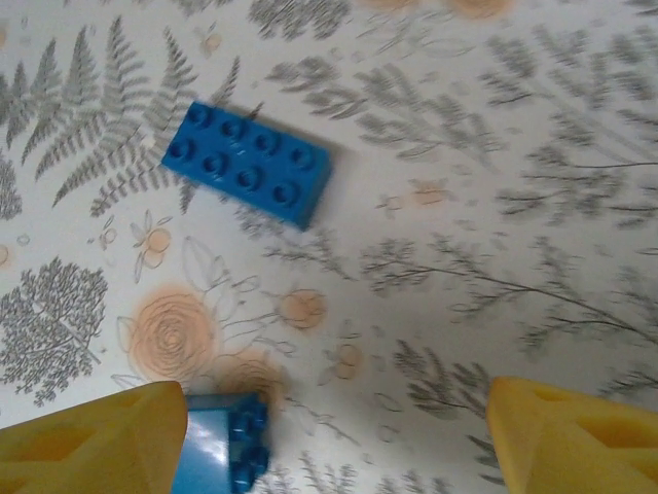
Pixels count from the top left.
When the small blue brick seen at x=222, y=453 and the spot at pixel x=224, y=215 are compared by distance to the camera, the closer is the small blue brick seen at x=222, y=453.
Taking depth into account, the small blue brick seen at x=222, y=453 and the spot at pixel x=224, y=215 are 94 millimetres apart.
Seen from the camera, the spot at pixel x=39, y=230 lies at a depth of 188 millimetres.
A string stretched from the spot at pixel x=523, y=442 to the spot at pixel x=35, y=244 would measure 212 millimetres.
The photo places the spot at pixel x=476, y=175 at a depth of 164 millimetres.
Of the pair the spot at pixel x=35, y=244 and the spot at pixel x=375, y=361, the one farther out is the spot at pixel x=35, y=244.
